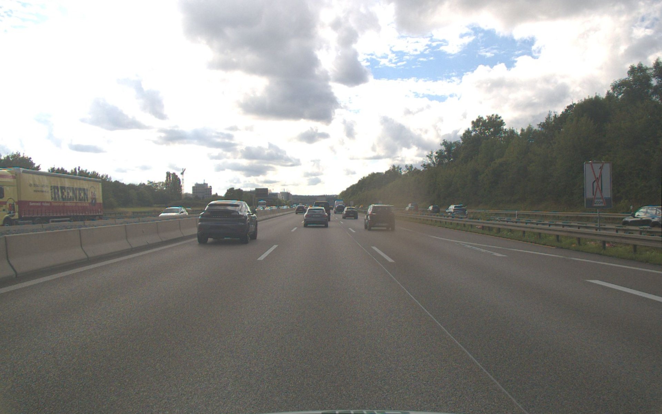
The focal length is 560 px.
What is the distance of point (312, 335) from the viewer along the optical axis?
6.59 meters

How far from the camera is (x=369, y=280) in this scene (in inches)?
449

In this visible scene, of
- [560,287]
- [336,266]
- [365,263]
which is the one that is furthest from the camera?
[365,263]

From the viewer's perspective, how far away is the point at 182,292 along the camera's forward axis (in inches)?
380

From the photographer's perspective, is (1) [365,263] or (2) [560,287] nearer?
(2) [560,287]

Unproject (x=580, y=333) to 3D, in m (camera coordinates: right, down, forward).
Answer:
(3.00, 1.52, 6.84)

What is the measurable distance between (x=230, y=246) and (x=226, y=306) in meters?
12.5

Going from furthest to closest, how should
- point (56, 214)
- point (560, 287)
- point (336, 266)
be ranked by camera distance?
point (56, 214)
point (336, 266)
point (560, 287)

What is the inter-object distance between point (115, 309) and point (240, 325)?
2215 mm

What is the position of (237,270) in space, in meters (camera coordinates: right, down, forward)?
(-2.27, 1.47, 12.81)

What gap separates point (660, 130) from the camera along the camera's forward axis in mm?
44158

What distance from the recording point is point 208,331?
21.9 feet

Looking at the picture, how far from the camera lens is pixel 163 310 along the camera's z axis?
7.93 meters

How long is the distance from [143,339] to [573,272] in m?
10.6

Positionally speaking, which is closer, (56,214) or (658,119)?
(56,214)

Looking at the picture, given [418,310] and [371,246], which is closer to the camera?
[418,310]

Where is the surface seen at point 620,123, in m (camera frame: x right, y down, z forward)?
(27.86, -7.51, 54.69)

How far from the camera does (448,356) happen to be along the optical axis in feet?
18.7

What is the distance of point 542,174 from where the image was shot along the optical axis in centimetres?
6805

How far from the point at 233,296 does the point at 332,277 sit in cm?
318

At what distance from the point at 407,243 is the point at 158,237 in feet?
33.3

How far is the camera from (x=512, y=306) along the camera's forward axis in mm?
8711

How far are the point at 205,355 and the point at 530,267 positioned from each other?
35.1 ft
